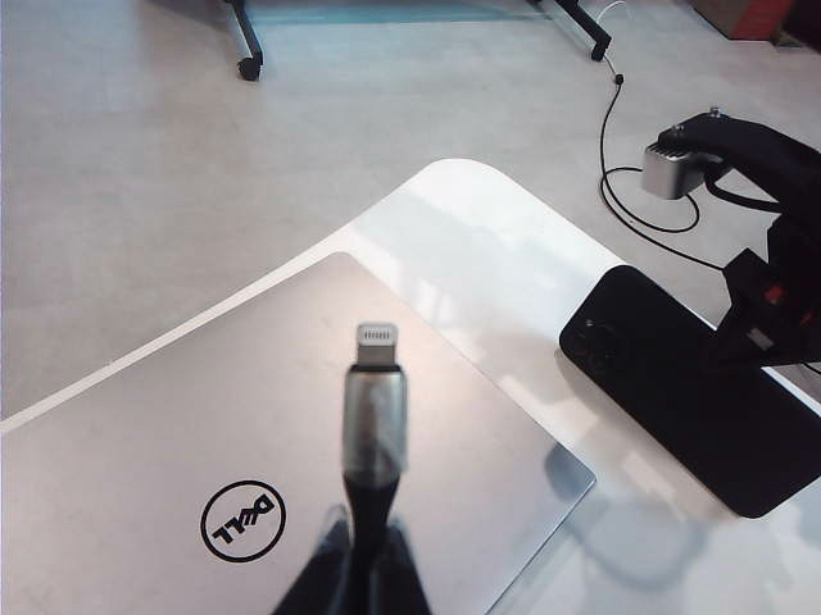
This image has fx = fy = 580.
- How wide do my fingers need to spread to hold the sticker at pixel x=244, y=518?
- The estimated width of the sticker at pixel x=244, y=518 is 40 mm.
